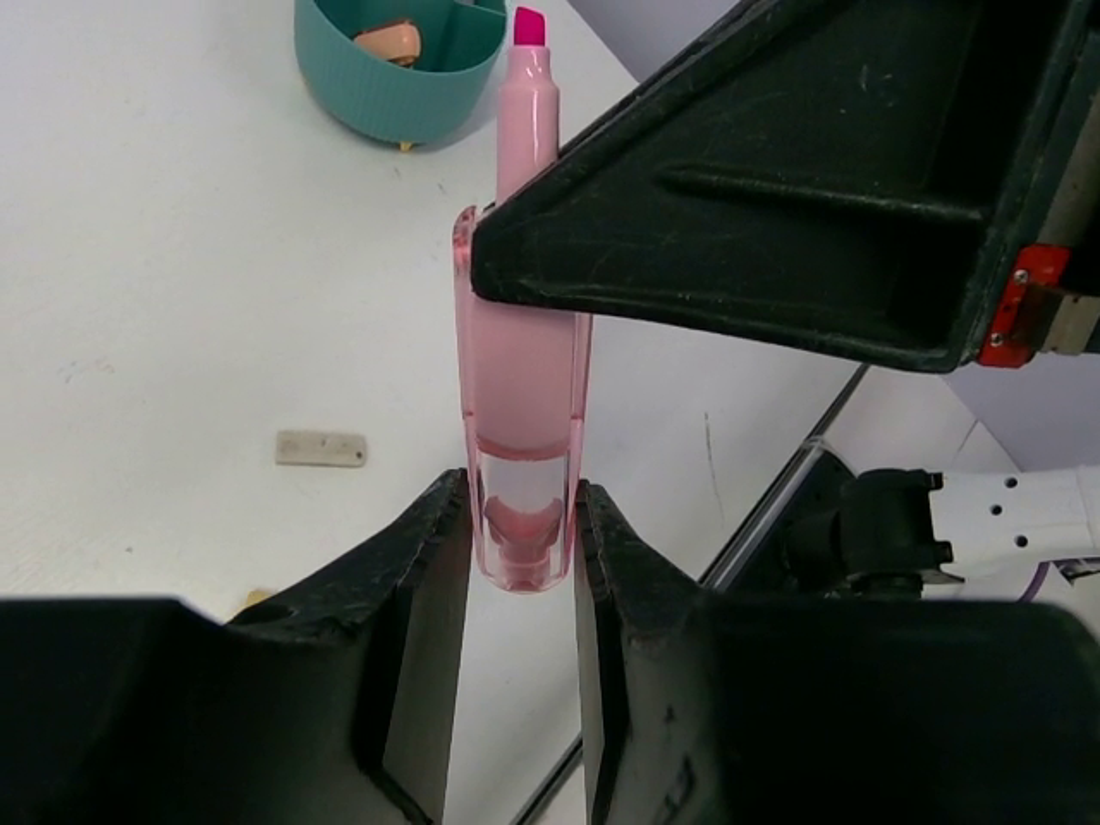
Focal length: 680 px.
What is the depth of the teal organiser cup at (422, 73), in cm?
49.6
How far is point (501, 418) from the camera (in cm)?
13.8
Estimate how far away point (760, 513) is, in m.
0.573
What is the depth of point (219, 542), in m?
0.406
